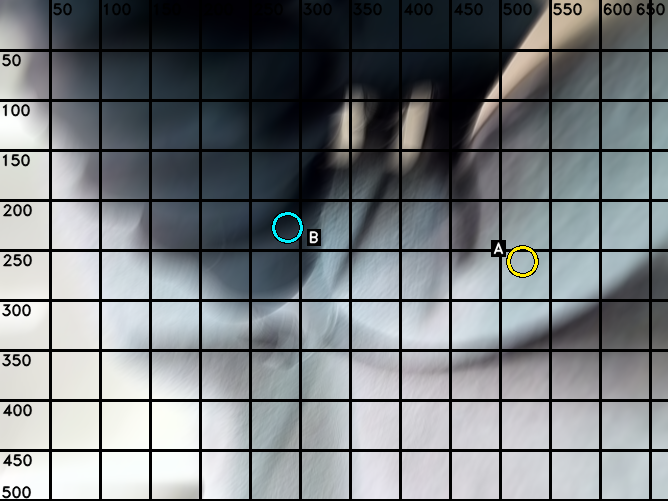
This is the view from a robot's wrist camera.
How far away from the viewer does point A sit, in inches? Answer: 2.9
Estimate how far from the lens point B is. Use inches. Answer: 2.6
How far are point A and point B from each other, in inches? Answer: 2.1
